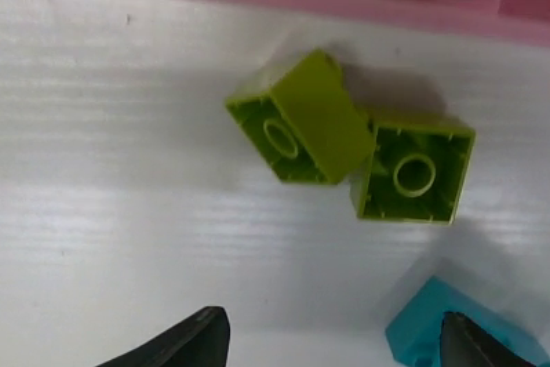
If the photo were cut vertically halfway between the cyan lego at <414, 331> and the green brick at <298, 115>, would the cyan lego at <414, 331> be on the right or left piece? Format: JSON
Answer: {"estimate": "right"}
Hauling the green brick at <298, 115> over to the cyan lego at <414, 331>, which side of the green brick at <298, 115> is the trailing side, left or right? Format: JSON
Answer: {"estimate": "left"}
